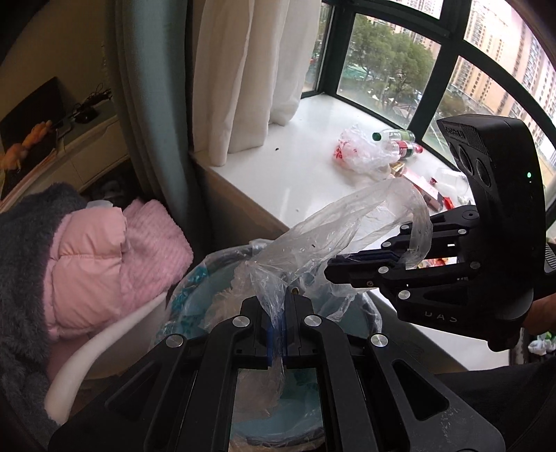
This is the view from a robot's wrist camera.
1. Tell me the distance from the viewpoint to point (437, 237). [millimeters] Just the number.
121
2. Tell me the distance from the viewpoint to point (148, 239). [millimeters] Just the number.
373
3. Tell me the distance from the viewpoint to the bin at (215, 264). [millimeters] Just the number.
242
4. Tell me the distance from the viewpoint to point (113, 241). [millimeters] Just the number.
210
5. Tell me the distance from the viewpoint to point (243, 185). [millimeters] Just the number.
468
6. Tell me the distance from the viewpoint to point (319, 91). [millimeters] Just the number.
901
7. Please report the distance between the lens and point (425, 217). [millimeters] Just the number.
121
